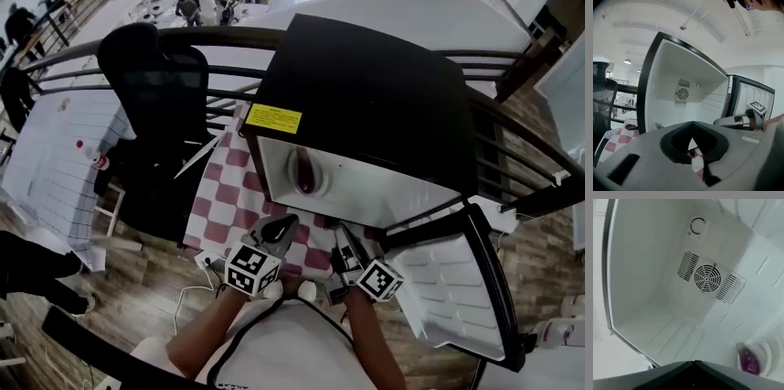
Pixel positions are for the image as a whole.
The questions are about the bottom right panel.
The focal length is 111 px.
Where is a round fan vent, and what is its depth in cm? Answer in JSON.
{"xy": [710, 277], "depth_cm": 33.2}
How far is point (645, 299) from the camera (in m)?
0.334
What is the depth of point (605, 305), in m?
0.235
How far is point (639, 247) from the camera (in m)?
0.205
